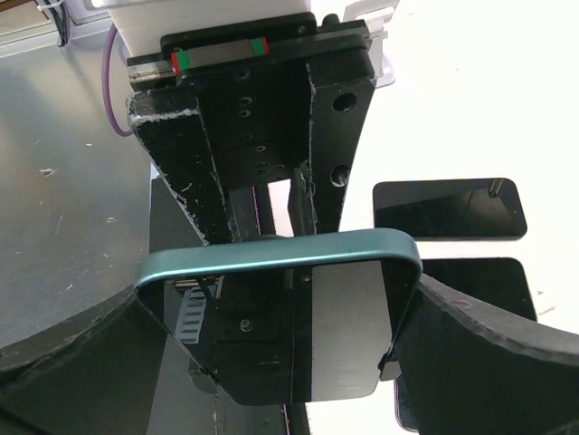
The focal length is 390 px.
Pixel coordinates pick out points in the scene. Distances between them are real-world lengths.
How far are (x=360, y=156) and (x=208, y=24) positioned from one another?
36.3 cm

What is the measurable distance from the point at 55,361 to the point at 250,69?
0.312 feet

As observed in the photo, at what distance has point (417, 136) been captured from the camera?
18.58 inches

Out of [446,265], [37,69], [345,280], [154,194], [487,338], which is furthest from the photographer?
[37,69]

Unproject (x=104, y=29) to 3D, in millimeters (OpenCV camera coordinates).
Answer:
(-330, -334, 685)

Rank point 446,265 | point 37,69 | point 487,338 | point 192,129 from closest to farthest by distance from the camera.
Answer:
point 487,338
point 192,129
point 446,265
point 37,69

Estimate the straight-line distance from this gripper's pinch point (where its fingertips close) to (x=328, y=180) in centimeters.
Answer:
3.9

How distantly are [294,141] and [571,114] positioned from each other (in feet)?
1.505

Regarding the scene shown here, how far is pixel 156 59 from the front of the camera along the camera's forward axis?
0.124 m

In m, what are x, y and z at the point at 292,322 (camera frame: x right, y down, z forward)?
(0.001, 0.032, 0.119)

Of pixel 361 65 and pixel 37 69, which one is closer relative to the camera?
pixel 361 65

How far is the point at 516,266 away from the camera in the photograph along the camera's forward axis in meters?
0.376

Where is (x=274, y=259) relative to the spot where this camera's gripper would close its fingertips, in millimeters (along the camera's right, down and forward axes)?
(2, -9, -53)

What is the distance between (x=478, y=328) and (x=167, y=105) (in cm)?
10.2

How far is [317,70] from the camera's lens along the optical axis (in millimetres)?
121

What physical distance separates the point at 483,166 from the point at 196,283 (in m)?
0.421

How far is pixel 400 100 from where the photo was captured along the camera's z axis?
50.4 centimetres

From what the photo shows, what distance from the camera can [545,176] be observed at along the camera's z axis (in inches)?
16.70

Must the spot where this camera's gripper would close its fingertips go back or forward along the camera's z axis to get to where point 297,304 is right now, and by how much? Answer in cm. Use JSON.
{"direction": "back", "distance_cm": 3.9}

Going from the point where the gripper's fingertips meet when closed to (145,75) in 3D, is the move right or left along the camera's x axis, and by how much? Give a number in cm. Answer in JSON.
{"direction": "left", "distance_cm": 4.0}

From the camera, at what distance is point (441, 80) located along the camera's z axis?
513 mm

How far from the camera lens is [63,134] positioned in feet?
1.854

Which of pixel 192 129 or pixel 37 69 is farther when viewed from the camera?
pixel 37 69

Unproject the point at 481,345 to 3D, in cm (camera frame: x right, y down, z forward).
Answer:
(3.6, 2.4, 7.3)

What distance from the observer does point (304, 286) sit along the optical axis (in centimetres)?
10.4

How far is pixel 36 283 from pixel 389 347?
470mm
